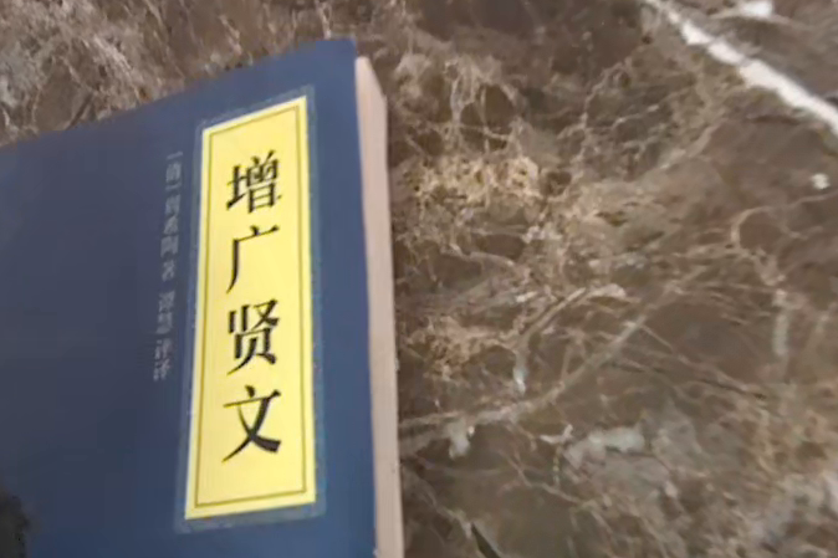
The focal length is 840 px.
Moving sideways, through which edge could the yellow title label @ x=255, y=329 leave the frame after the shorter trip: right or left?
left

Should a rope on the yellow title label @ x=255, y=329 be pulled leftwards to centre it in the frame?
no

